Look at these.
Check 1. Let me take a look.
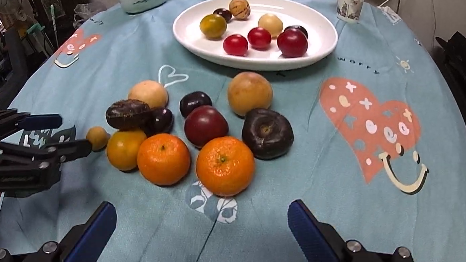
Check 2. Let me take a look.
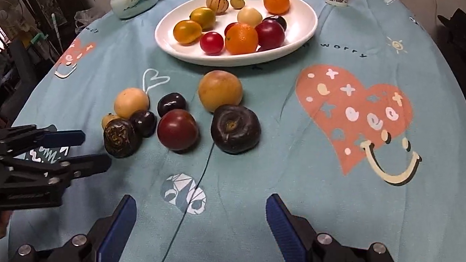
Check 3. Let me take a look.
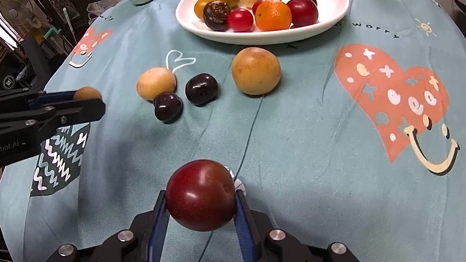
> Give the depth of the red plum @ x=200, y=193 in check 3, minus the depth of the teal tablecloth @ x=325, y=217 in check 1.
-0.045 meters
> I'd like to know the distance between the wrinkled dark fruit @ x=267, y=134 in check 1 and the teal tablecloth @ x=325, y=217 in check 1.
0.088 meters
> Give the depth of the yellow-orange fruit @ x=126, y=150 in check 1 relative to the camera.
0.175 meters
